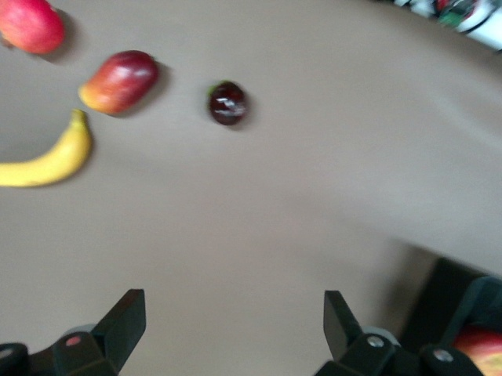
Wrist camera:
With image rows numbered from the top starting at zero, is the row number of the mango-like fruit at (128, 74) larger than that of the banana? no
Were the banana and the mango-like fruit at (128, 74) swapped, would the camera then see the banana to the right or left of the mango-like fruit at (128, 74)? right
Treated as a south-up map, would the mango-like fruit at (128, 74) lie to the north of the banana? no
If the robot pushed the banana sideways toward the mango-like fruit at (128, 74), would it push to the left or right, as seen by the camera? right
